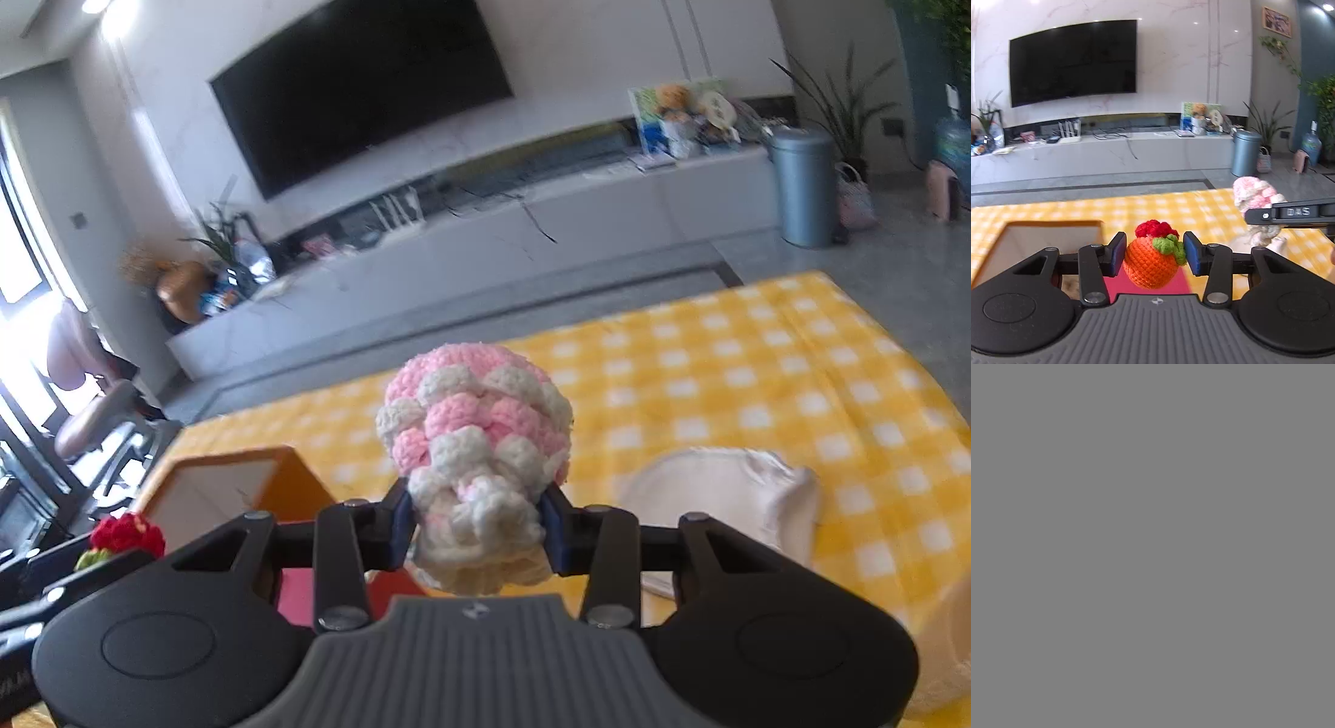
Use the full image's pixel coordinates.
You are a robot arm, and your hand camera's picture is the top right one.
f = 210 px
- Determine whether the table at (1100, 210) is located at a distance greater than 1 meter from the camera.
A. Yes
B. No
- B.
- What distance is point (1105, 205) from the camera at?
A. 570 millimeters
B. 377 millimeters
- A.
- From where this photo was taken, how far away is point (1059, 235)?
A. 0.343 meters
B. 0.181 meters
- A.
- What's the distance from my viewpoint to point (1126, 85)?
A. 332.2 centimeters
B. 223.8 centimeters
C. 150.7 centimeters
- C.
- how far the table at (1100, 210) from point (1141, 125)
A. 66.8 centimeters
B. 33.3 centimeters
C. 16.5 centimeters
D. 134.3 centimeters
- D.
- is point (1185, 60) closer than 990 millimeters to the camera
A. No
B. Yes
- A.
